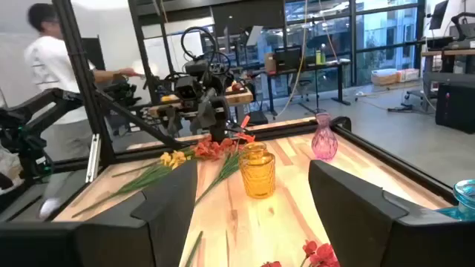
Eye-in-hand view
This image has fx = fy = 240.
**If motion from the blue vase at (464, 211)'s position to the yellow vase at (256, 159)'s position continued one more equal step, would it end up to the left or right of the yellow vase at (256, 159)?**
Left

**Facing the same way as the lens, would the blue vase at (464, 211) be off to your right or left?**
Right

